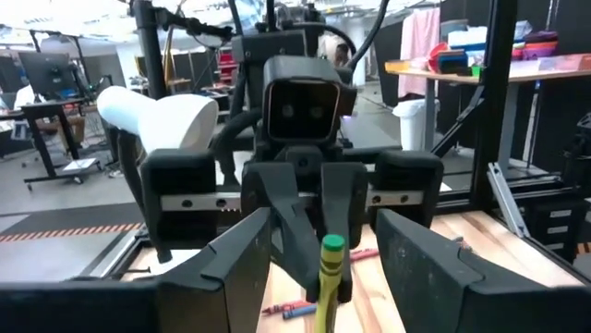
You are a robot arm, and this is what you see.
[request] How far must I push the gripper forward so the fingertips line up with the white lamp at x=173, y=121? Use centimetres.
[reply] Roughly 28.9cm.
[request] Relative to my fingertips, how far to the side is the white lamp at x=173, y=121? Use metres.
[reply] 0.174m left.
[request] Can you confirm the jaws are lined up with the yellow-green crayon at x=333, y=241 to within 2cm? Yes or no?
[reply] Yes.
